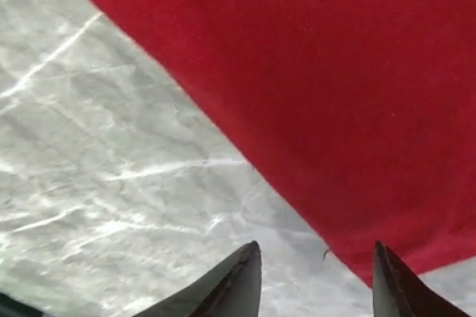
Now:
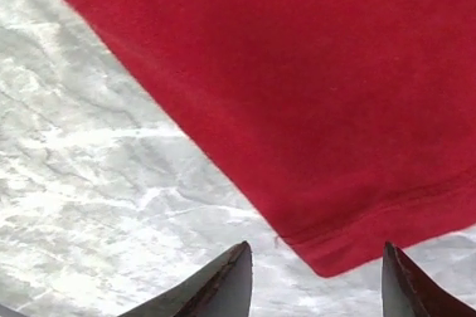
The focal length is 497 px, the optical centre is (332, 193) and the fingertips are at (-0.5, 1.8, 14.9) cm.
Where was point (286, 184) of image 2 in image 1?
[343, 206]
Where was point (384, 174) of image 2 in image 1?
[442, 194]
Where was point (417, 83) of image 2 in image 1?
[475, 103]
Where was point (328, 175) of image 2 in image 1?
[386, 197]
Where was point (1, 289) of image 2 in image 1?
[75, 312]
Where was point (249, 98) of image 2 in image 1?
[308, 127]
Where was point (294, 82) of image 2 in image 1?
[353, 109]
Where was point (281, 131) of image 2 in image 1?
[340, 156]
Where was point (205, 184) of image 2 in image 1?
[268, 209]
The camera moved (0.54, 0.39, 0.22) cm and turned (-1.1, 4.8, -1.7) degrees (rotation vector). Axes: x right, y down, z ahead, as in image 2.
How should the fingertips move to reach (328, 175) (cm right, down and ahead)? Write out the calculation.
Match in image 1: (386, 197)
Lens distortion: small
Corrected for the turn = (386, 197) rotated by (1.1, -4.8, 1.7) degrees = (344, 188)
Parallax in x = 344 - 328 = 16 px
Pixels from centre = 344 - 332 = 12 px
Depth = (focal length * move right - pixels from centre * move ahead) / parallax = (497 * 0.54 - 12 * 0.22) / 16 = (268.38 - 2.64) / 16 = 265.74 / 16 = 16.6 cm
Right of the camera = (x - centre x) * depth / focal length = (328 - 332) * 16.6 / 497 = -0.1 cm
Down from the camera = (y - centre y) * depth / focal length = (175 - 193) * 16.6 / 497 = -0.6 cm
From the fingertips = (right, down, depth) - fingertips = (-0.1, -0.6, 16.6) - (-0.5, 1.8, 14.9) = (0.4, -2.4, 1.7) cm
Would the fingertips close on that exact spot? no
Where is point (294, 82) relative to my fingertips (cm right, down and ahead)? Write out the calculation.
Match in image 1: (353, 109)
Lens distortion: small
Corrected for the turn = (353, 109) rotated by (1.1, -4.8, 1.7) degrees = (314, 99)
Parallax in x = 314 - 294 = 20 px
Pixels from centre = 314 - 332 = -18 px
Depth = (focal length * move right - pixels from centre * move ahead) / parallax = (497 * 0.54 - (-18) * 0.22) / 20 = (268.38 - (-3.96)) / 20 = 272.34 / 20 = 13.6 cm
Right of the camera = (x - centre x) * depth / focal length = (294 - 332) * 13.6 / 497 = -1.0 cm
Down from the camera = (y - centre y) * depth / focal length = (82 - 193) * 13.6 / 497 = -3.0 cm
From the fingertips = (right, down, depth) - fingertips = (-1.0, -3.0, 13.6) - (-0.5, 1.8, 14.9) = (-0.5, -4.8, -1.3) cm
Would the fingertips close on that exact spot? no
